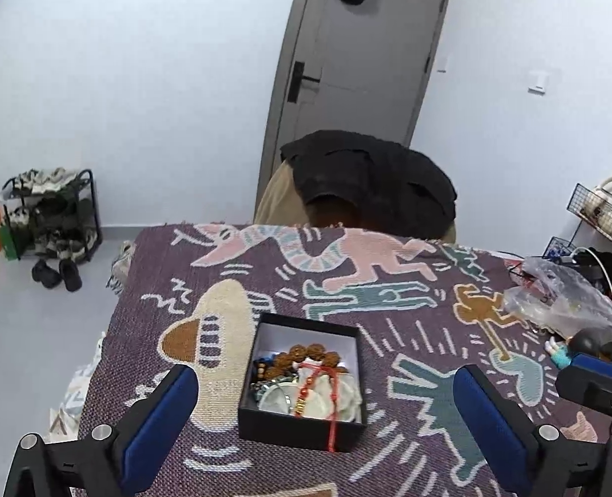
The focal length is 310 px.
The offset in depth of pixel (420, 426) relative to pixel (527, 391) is -4.9 cm.
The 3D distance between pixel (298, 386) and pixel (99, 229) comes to 190.8 cm.
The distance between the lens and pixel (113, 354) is 26.5 cm.
